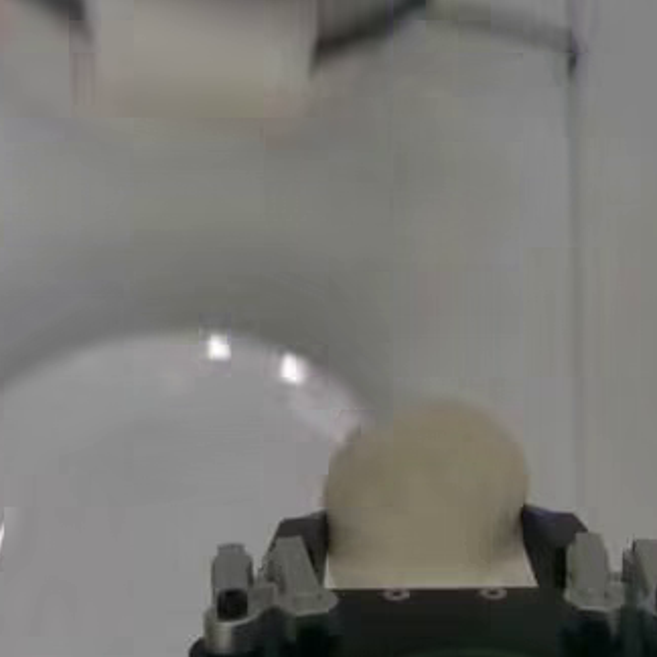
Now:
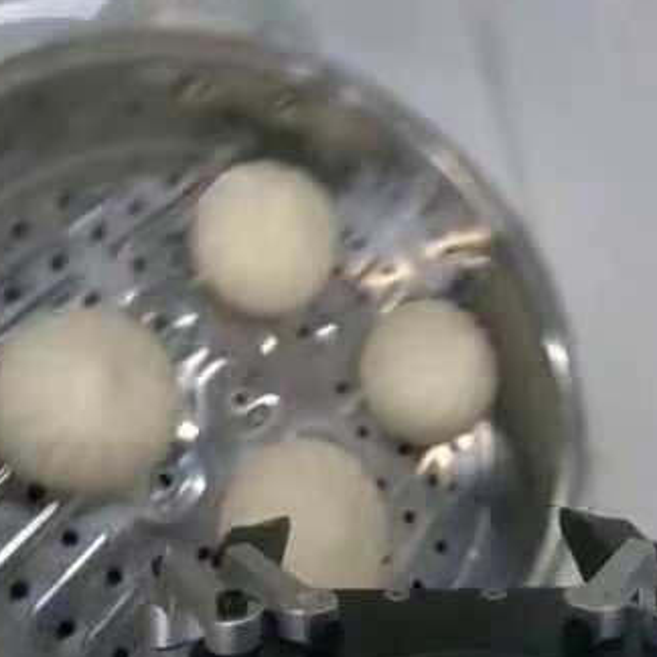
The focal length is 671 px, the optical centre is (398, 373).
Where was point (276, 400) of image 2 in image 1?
out of view
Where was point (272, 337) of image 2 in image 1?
out of view
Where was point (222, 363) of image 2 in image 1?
out of view
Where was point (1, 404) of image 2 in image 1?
out of view
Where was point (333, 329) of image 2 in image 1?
out of view
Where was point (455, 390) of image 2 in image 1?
out of view
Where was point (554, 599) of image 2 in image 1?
on the gripper
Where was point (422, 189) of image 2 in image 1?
out of view
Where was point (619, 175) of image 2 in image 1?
out of view
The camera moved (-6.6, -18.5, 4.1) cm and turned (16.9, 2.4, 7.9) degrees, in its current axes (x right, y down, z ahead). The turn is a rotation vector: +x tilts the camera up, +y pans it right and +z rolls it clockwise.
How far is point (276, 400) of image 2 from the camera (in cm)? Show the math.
Same point in image 1: out of view, so can't triangulate
Estimated depth: about 32.8 cm
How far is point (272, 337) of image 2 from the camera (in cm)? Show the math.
Same point in image 1: out of view, so can't triangulate
Estimated depth: about 33.8 cm
